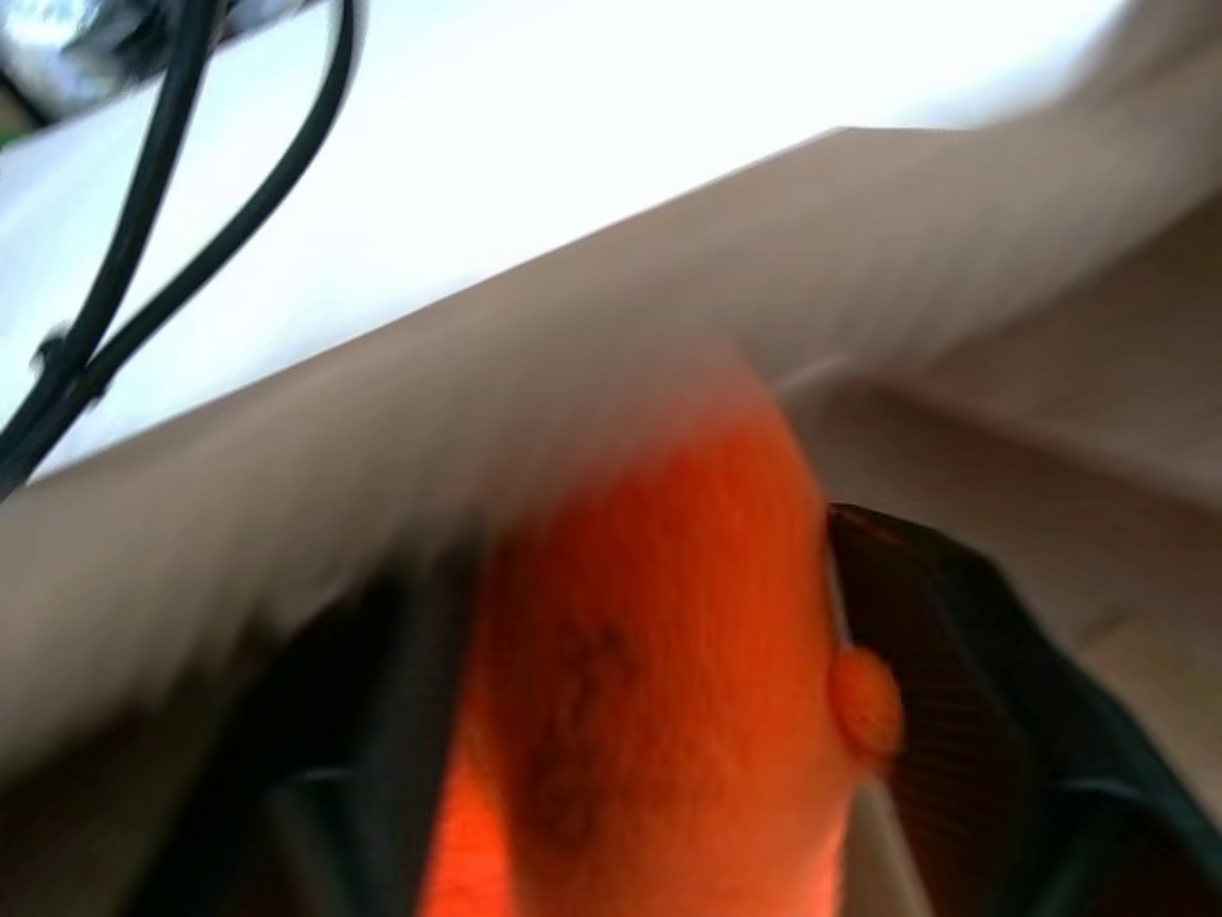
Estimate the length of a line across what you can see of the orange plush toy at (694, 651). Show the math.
True size: about 4.3 cm
Endpoints: (470, 651), (865, 651)
Size in pixels = 865 - 470 = 395 px
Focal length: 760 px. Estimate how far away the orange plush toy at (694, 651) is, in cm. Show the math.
Distance = focal length * true size / size in pixels = 760 * 4.3 / 395 = 8.3 cm
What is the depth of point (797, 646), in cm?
7.8
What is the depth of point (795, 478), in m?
0.09
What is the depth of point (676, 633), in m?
0.08
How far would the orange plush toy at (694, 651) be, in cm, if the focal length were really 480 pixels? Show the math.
Distance = focal length * true size / size in pixels = 480 * 4.3 / 395 = 5.2 cm
